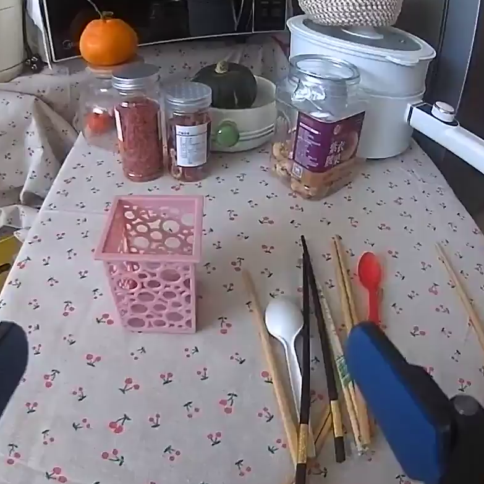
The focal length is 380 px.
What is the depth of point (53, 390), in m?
0.283
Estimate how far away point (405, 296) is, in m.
0.341
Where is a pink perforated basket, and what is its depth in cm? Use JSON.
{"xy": [141, 289], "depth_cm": 29.1}
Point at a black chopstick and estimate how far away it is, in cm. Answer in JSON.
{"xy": [317, 303], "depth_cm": 33.8}
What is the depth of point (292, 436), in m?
0.241
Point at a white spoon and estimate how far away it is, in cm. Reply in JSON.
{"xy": [282, 317], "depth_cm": 32.1}
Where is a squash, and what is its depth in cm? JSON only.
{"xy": [234, 86], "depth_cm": 51.4}
